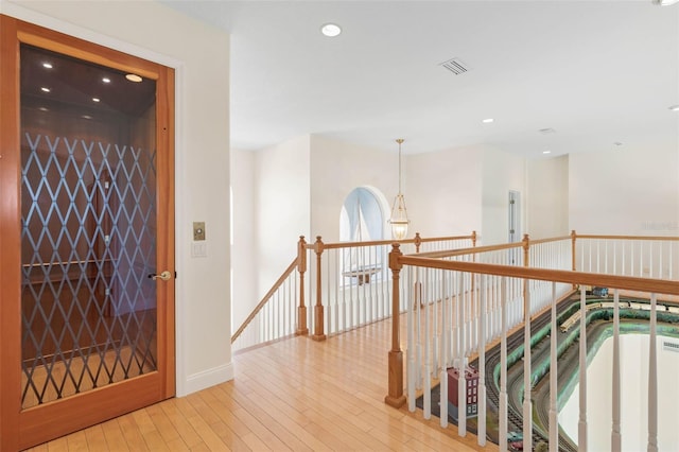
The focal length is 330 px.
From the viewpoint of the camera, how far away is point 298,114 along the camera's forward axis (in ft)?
14.8

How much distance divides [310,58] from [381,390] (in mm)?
2960

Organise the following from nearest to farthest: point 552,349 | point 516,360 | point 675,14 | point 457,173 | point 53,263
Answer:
point 552,349
point 53,263
point 675,14
point 516,360
point 457,173

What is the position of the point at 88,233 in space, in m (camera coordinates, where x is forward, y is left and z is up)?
(2.14, 1.64, -0.05)

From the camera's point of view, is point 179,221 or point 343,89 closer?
point 179,221

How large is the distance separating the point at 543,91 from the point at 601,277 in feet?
10.5

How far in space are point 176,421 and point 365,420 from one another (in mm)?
1246

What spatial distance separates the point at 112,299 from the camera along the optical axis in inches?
88.7

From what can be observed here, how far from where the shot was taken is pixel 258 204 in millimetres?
6695

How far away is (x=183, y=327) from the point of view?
2.44m

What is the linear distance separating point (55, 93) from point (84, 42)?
368 millimetres

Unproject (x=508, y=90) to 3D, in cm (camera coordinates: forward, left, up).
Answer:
(377, -195, 156)

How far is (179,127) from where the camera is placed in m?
2.43

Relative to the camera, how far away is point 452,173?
677cm

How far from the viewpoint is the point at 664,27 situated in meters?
2.57

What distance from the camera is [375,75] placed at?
11.1 ft

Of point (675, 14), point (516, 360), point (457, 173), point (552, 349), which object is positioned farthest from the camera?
point (457, 173)

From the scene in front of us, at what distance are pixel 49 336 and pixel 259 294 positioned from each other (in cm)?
475

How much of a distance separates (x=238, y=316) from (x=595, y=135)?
24.6ft

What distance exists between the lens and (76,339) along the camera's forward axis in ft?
6.88

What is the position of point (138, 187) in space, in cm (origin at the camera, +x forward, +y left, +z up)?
(233, 143, 28)

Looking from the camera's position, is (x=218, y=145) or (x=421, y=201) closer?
(x=218, y=145)

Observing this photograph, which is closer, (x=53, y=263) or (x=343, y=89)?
(x=53, y=263)
